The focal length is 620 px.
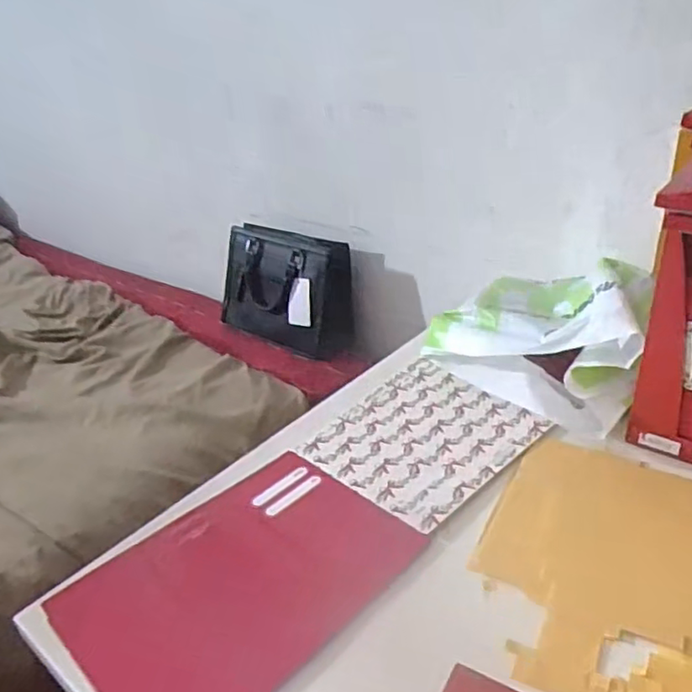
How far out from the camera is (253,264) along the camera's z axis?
1161 mm

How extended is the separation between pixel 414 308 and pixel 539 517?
0.599 metres

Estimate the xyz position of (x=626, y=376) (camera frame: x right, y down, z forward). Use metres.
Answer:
(0.278, 0.030, 0.616)

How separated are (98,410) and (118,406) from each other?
0.034 meters

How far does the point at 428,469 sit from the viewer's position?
612 mm

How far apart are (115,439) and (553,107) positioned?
2.484ft

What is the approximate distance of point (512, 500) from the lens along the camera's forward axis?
1.864ft

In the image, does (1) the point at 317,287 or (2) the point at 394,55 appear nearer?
(2) the point at 394,55

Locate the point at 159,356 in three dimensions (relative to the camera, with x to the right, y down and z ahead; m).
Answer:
(-0.313, 0.018, 1.043)

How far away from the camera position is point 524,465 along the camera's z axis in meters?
0.603

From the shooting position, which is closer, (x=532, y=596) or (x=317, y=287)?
(x=532, y=596)

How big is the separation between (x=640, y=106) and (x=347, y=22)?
0.464 meters

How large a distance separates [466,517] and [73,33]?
1.579 m

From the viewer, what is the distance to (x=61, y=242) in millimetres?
1913

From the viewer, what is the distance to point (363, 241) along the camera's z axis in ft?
3.614

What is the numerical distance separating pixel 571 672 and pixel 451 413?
11.99 inches

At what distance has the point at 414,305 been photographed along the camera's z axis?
3.617 feet

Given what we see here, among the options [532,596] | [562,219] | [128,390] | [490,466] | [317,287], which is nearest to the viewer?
[532,596]

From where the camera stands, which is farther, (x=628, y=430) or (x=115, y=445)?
(x=115, y=445)

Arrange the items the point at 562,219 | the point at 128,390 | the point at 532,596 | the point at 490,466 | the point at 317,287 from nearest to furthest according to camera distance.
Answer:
the point at 532,596
the point at 490,466
the point at 562,219
the point at 128,390
the point at 317,287

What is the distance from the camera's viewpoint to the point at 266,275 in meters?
1.126

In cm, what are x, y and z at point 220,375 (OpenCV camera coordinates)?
(-20.1, 4.8, 99.8)

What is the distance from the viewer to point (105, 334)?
1119 mm
